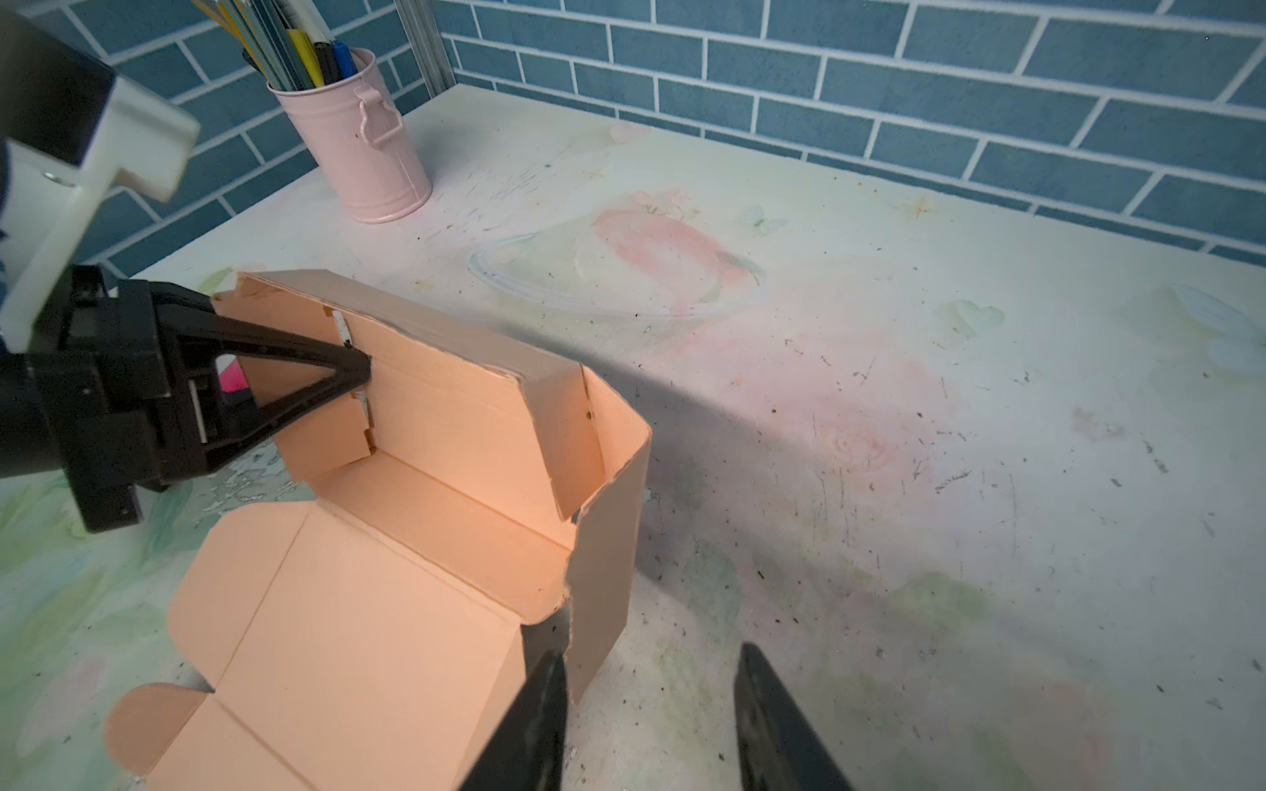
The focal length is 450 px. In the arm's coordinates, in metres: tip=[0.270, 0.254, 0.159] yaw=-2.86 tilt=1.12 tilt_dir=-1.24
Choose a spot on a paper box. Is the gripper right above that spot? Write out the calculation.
Paper box: pixel (366, 616)
Where the gripper would land: (668, 727)
Gap right in the picture ≈ -0.135 m
Gap up in the picture ≈ 0.035 m
Picture right, in the arm's axes = (cos(yaw), sin(yaw)) = (cos(-2.86), sin(-2.86)) = (-0.961, -0.278)
Picture up, in the arm's axes = (-sin(yaw), cos(yaw)) = (0.278, -0.961)
Move = gap right × picture right + gap up × picture up = -0.135 × (-0.961, -0.278) + 0.035 × (0.278, -0.961) = (0.139, 0.004) m
Target = tip + move = (0.270, 0.254) + (0.139, 0.004) = (0.409, 0.258) m
Length of the move = √(0.139² + 0.004²) = 0.139 m
Lined up (within 0.02 m)? 0.139 ≥ 0.02, so no
